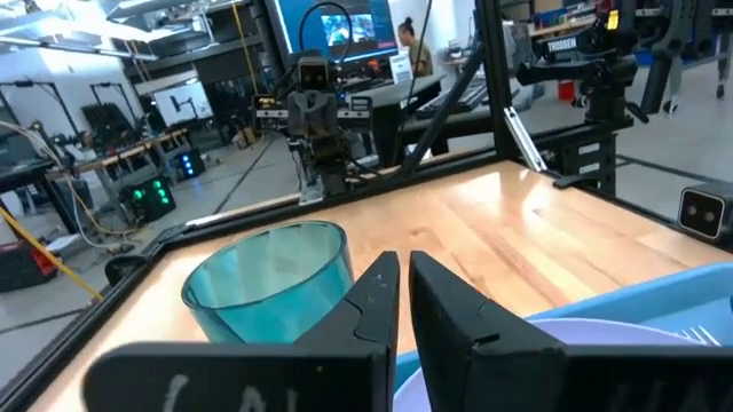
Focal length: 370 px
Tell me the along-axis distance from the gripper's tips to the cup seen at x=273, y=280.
~10.9 centimeters
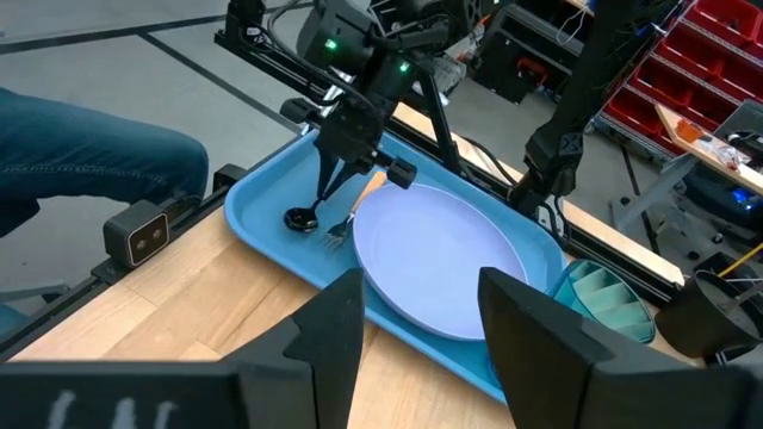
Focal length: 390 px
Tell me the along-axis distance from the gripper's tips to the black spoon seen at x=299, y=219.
~34.0 centimeters
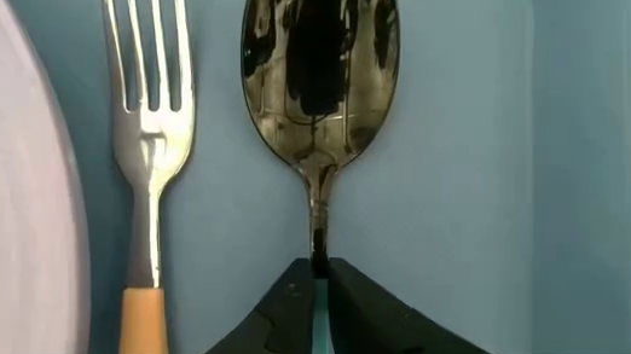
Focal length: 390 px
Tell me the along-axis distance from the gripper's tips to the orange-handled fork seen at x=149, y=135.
~1.7 centimeters
